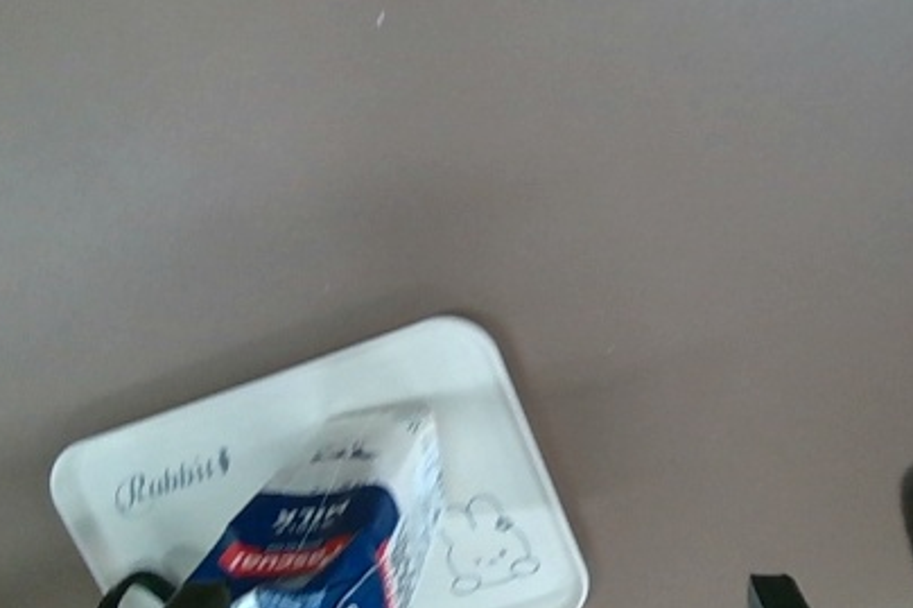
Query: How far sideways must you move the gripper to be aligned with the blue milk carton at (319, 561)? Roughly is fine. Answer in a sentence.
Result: To be in line with the blue milk carton, the fingertips should slide 8 centimetres to the left.
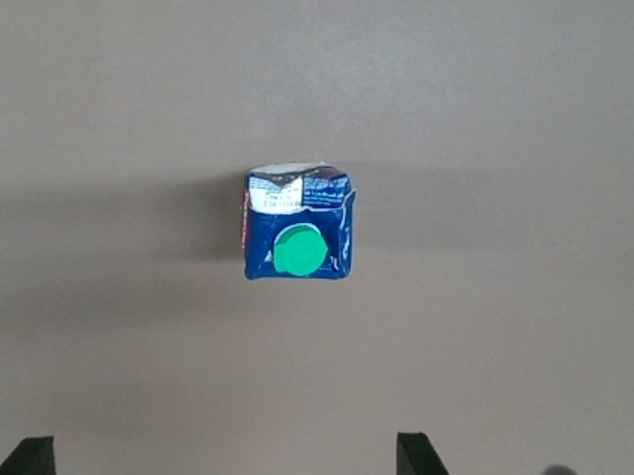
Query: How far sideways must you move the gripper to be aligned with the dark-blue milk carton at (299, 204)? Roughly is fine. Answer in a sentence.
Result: To be in line with the dark-blue milk carton, the fingertips should slide 3 centimetres to the right.
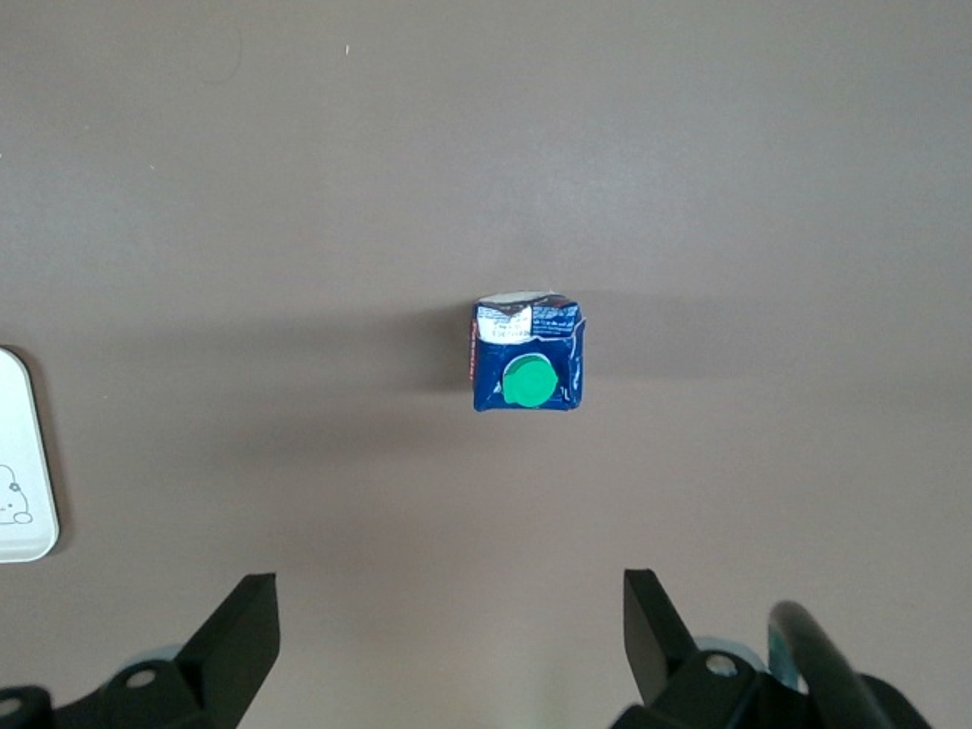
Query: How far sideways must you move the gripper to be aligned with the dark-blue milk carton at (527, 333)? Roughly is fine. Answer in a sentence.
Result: To be in line with the dark-blue milk carton, the fingertips should slide 4 centimetres to the right.
